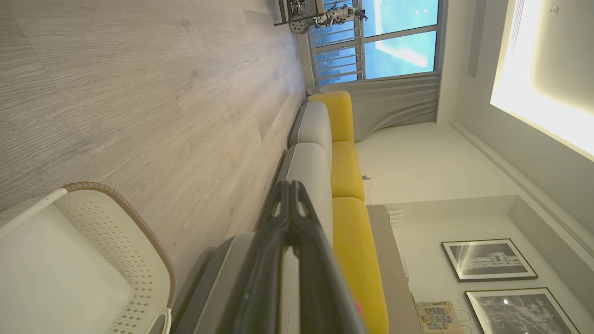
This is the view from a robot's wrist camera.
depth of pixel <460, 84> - 3.33 m.
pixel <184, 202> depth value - 0.72 m.
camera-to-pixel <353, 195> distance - 2.18 m.
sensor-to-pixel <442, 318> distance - 1.51 m.
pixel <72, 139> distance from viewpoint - 0.42 m.
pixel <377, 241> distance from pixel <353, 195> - 0.46 m.
